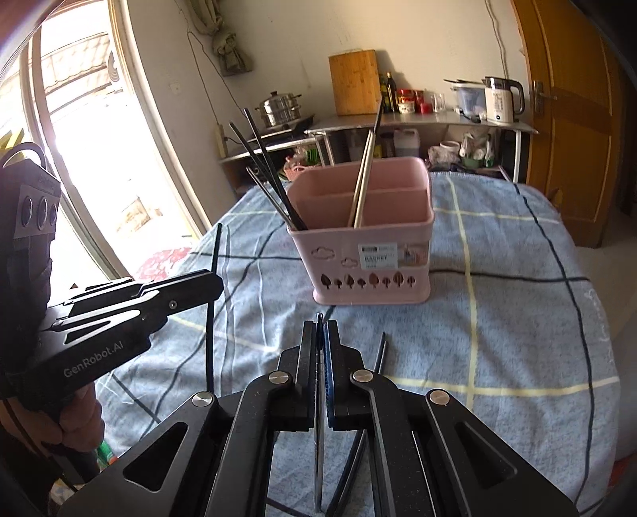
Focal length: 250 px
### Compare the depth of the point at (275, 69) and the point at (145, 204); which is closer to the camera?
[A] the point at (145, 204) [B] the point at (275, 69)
[B]

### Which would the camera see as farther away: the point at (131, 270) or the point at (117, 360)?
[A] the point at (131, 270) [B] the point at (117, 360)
[A]

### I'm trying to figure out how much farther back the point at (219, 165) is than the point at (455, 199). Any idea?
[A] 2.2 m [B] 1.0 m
[B]

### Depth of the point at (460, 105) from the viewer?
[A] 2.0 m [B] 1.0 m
[B]

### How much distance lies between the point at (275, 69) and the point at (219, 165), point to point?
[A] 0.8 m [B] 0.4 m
[A]

